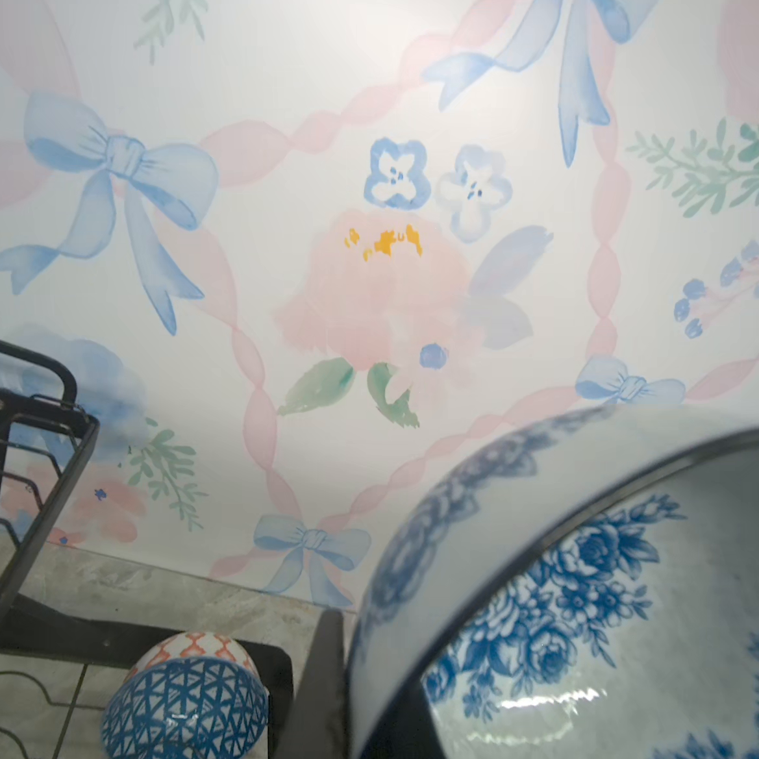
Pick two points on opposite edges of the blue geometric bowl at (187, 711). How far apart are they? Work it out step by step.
True span ≈ 11.3 cm
Opposite edges: (107, 709), (267, 709)
Span in pixels = 267 - 107 = 160 px
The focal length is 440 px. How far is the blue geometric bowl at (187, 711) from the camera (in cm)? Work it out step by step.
Depth = focal length · true span / span in pixels = 440 · 11.3 / 160 = 31.1 cm
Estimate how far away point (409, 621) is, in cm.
6.8
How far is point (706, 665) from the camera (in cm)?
11.1
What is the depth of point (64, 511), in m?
0.468
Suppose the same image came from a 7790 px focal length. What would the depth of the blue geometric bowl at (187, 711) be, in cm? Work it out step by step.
Depth = focal length · true span / span in pixels = 7790 · 11.3 / 160 = 550.2 cm
